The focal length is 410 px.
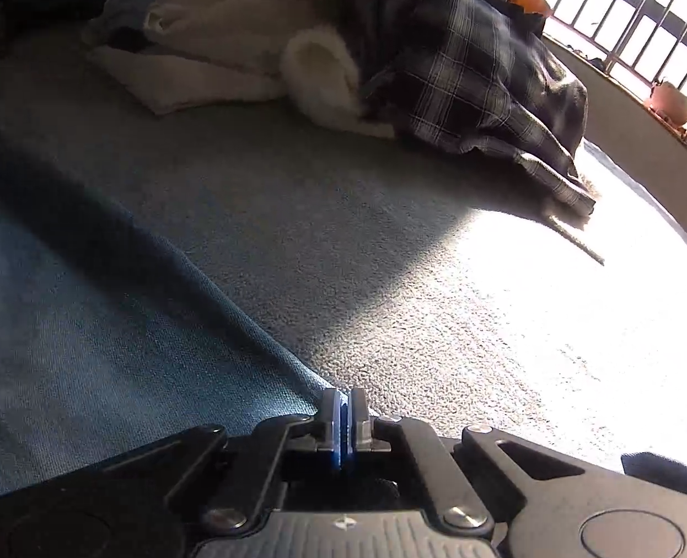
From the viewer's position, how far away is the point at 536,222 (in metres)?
0.337

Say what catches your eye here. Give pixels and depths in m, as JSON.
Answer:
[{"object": "dark plaid shirt", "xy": [470, 65], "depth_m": 0.319}, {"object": "jeans", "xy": [46, 353], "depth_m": 0.129}]

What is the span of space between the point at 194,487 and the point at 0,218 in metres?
0.191

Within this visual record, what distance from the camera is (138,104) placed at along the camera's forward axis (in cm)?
28.5

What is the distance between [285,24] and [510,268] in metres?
0.294

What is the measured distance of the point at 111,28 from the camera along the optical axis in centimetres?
29.9

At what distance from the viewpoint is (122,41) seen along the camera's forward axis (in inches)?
12.32

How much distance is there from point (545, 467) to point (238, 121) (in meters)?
0.306

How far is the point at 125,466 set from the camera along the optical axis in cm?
6.5

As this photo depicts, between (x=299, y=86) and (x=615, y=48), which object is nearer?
(x=299, y=86)

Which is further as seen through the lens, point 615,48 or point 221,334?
point 615,48

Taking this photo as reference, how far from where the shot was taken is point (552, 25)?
163.3 cm

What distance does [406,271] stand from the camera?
234 millimetres

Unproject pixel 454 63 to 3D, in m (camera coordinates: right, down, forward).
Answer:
(0.096, -0.191, 0.316)

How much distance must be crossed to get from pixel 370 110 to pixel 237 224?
7.17 inches

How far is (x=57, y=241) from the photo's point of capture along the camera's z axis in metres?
0.163

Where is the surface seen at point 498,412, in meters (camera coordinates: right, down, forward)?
(0.077, 0.065, 0.186)

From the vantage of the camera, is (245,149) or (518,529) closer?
(518,529)
